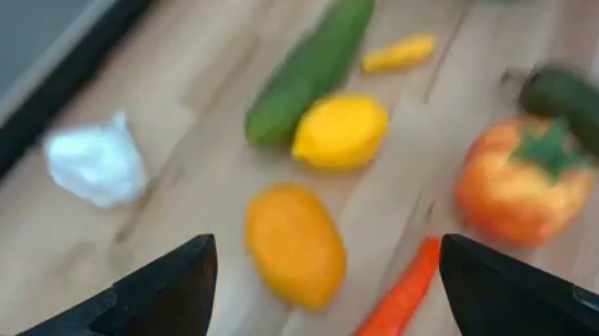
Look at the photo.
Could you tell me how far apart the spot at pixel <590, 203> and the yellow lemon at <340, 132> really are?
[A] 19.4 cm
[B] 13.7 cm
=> [A]
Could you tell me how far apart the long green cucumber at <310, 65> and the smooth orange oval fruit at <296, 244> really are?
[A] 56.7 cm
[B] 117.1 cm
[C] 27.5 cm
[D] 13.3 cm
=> [D]
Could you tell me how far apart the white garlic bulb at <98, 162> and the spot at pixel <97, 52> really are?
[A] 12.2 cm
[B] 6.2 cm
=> [A]
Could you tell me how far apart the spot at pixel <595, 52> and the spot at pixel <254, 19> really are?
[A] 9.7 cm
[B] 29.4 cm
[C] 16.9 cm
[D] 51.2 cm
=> [B]
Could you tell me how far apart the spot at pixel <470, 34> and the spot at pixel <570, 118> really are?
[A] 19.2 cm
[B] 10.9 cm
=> [B]
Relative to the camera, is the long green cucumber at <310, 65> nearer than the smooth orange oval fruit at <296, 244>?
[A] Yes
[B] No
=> [B]
